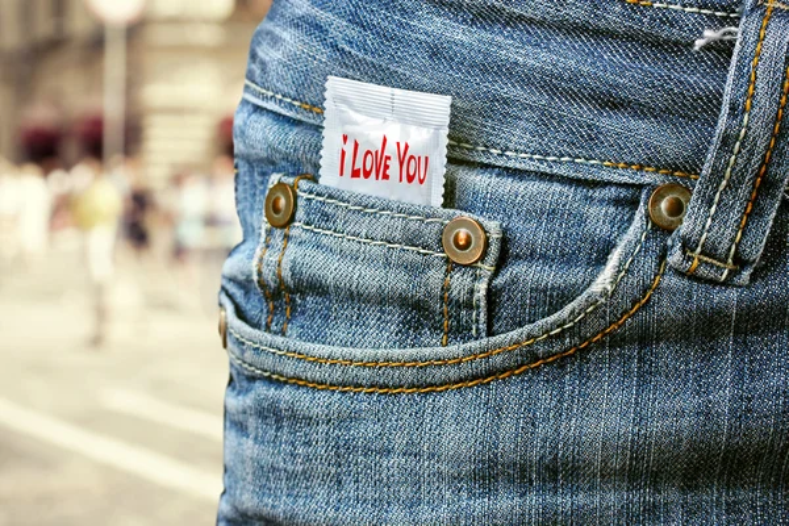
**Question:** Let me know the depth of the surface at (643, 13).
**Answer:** Roughly 53.8 cm.

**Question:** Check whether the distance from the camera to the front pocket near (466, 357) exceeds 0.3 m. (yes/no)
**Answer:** Yes.

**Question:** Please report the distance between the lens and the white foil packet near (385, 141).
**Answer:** About 57.5 cm.

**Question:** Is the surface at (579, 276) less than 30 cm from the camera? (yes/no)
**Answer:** No.

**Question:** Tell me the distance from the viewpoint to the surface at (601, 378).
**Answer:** Close to 53.4 cm.

